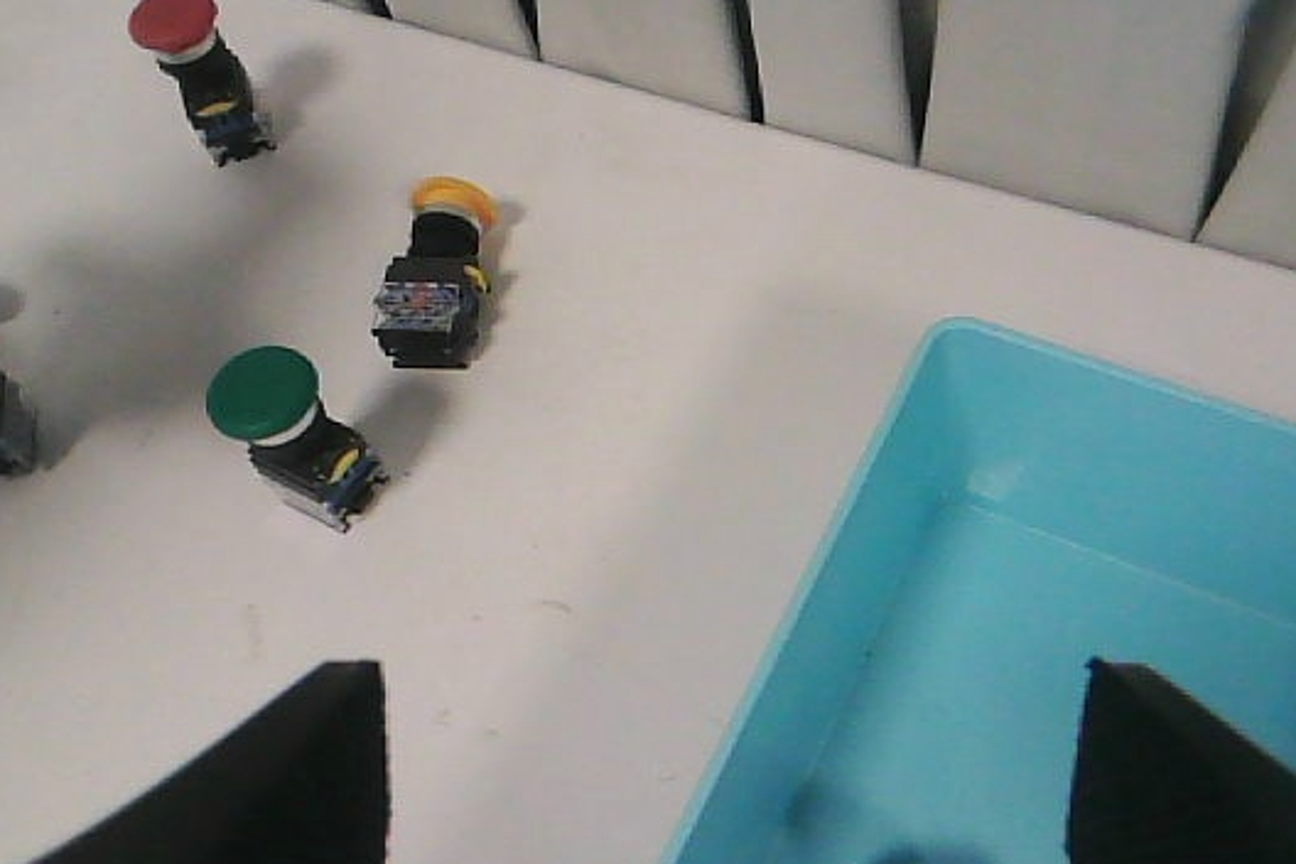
the red button at (175, 18) depth from viewpoint:
535 millimetres.
the green-capped button at (261, 393) camera depth:
424 millimetres.
the green-capped button at (261, 393) est. width:
38 millimetres.
